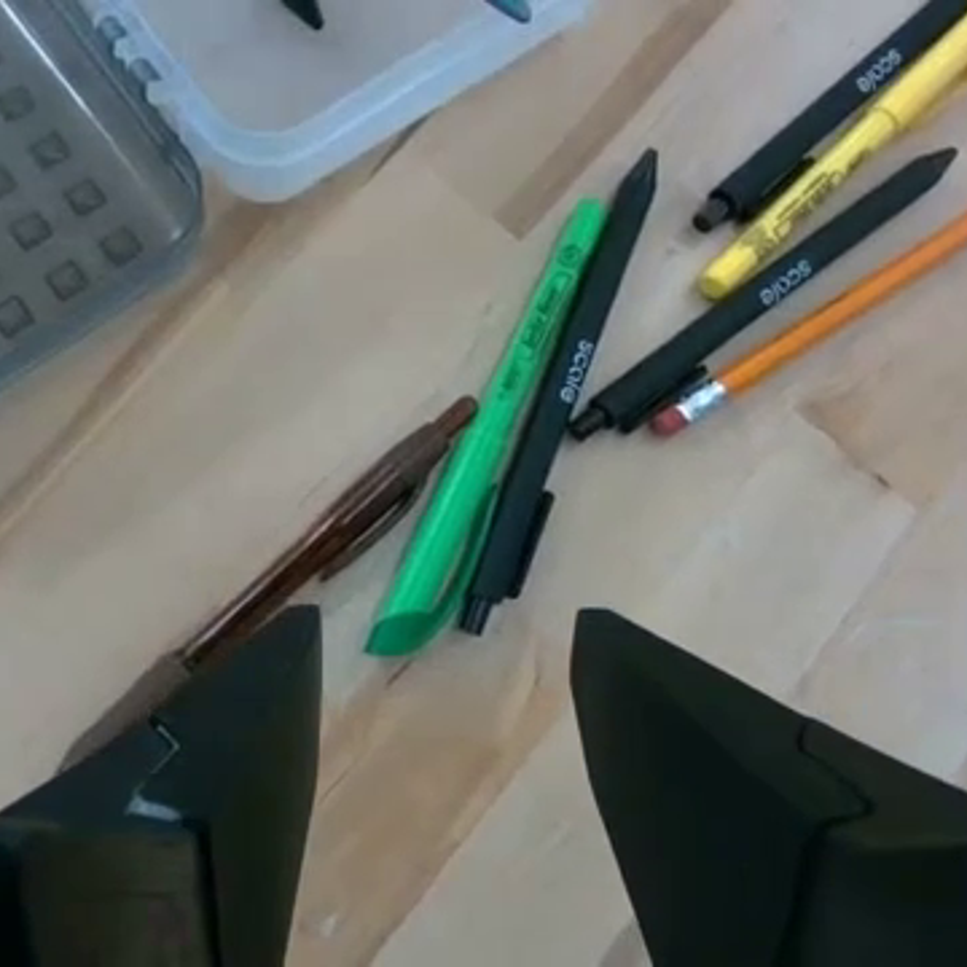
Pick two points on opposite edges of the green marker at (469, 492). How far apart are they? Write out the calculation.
Physical size ≈ 13.7 cm
Opposite edges: (399, 654), (595, 203)
Size in pixels = sqrt((595 - 399)^2 + (654 - 203)^2) = 492 px
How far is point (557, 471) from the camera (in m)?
0.236
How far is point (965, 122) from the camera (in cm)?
26.5
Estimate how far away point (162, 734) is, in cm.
7.1
